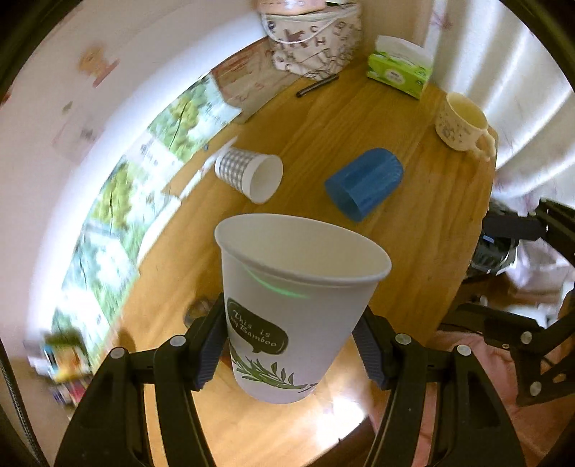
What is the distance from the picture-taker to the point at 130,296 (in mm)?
332

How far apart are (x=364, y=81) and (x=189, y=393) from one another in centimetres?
55.2

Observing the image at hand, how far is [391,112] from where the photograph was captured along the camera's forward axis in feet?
1.132

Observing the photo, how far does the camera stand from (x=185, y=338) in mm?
74

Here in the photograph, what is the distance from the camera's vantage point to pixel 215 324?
0.085 meters

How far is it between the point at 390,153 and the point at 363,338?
269 mm

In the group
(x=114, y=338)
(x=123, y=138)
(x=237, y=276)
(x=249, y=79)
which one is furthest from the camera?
(x=249, y=79)

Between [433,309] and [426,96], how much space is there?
0.448 m

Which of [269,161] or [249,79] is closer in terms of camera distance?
[269,161]

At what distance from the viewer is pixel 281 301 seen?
0.208 feet

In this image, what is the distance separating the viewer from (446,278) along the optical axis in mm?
266

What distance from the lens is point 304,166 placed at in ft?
1.114

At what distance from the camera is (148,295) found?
32.7 centimetres

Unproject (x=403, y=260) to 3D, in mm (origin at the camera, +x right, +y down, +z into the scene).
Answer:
(165, 30, 284)

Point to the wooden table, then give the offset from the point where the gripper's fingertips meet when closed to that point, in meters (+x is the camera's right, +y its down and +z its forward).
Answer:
[413,223], offset (0.189, -0.060, 0.163)

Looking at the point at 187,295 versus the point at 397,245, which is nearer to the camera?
the point at 397,245

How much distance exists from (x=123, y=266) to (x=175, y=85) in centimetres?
35.3

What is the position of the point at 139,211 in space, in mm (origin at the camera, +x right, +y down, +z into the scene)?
(-300, -58, 371)
